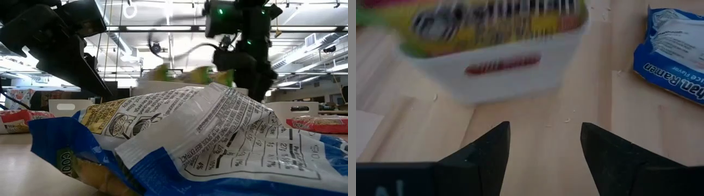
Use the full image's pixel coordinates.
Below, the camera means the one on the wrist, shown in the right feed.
My fingers need to get to the blue packet at (675, 51). Left or right, up or down, forward or back, by how much each? No need to be exact.
Approximately 13cm to the right, 4cm up and 8cm forward.
